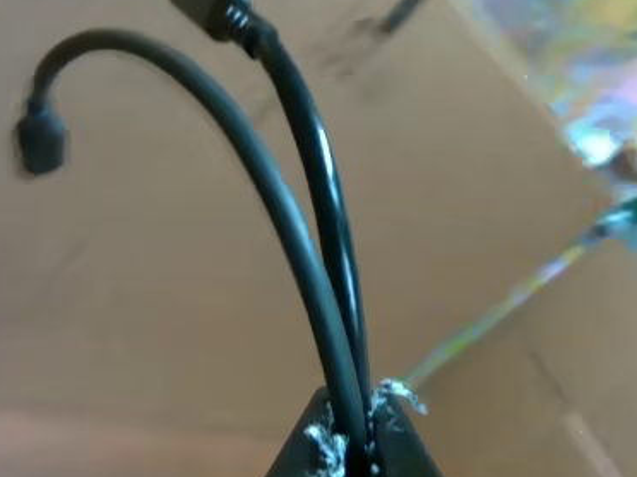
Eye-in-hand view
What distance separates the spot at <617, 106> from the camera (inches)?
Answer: 40.2 in
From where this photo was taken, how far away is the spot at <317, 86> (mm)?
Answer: 586 mm
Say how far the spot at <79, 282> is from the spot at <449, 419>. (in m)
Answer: 0.750 m
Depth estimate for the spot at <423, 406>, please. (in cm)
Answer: 114.7 cm
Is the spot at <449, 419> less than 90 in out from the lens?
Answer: yep
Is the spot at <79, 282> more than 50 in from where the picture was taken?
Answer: nope
